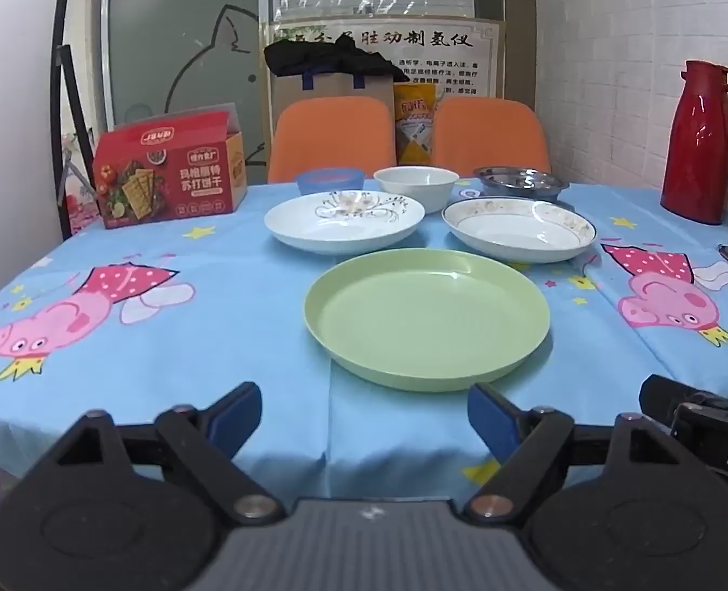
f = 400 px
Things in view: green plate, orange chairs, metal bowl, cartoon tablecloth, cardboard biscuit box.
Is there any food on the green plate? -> No, the green plate is empty.
is the white floral plate @ (345, 221) further away than 40 cm from cam -> yes
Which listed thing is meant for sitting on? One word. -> Chairs
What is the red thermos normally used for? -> It is used for keeping drinks or water hot.
